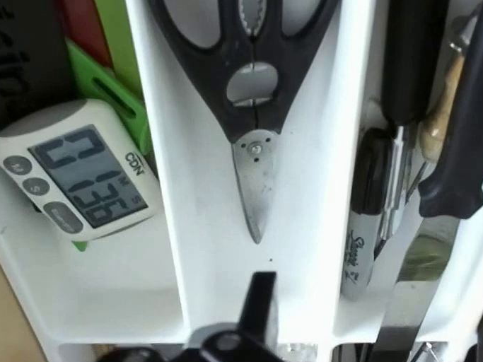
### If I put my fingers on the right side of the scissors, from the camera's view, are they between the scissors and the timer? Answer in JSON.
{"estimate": "no"}

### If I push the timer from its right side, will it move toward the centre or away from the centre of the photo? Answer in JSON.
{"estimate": "away from the centre"}

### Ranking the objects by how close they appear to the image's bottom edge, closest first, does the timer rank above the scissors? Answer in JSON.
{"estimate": "yes"}

